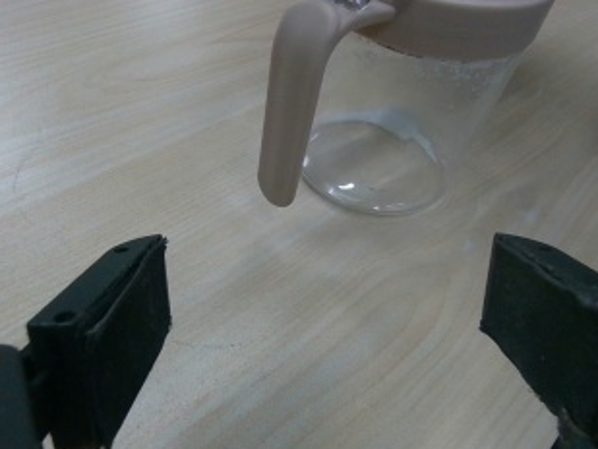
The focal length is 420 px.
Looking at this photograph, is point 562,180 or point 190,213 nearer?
point 190,213

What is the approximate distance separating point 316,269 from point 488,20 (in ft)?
0.333

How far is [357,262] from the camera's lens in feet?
0.569

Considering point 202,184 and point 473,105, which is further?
point 202,184

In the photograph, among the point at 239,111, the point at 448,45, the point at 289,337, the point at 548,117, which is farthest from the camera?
the point at 548,117

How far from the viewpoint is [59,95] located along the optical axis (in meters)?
0.219

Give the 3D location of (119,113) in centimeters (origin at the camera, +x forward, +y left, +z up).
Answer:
(21.6, 9.3, 5.8)

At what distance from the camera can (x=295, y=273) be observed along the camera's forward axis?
16.6cm

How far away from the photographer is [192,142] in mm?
208

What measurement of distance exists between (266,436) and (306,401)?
0.055 feet

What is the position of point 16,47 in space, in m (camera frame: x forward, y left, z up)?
(0.244, 0.167, 0.104)

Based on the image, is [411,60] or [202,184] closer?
[411,60]

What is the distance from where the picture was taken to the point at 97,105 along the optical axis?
0.714 feet

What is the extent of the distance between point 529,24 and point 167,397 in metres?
0.158

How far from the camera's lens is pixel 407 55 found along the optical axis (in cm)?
12.7

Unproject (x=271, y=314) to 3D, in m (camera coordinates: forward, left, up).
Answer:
(0.153, 0.010, -0.033)

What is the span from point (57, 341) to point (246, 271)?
102 millimetres

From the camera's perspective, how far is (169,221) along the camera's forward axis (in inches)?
6.88

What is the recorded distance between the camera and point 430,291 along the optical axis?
6.64 inches

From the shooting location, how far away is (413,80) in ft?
0.453

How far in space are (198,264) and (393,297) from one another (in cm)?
7.7

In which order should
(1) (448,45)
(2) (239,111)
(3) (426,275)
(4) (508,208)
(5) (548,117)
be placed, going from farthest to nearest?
(5) (548,117) > (2) (239,111) > (4) (508,208) > (3) (426,275) > (1) (448,45)

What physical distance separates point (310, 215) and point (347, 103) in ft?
0.175
